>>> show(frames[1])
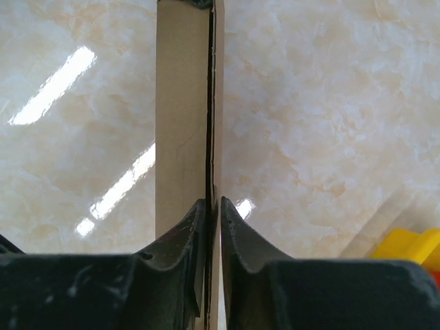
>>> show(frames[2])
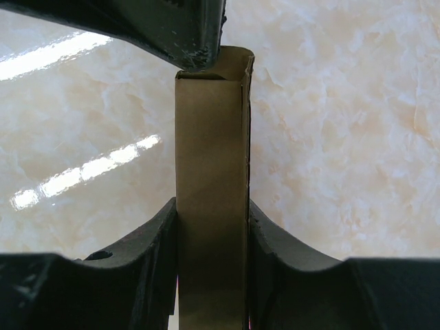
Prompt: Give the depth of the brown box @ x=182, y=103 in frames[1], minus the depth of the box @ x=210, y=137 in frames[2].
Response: 3.2cm

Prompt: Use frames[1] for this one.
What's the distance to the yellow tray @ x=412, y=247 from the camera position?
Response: 26.8cm

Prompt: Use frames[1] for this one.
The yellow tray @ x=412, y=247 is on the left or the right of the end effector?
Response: Right

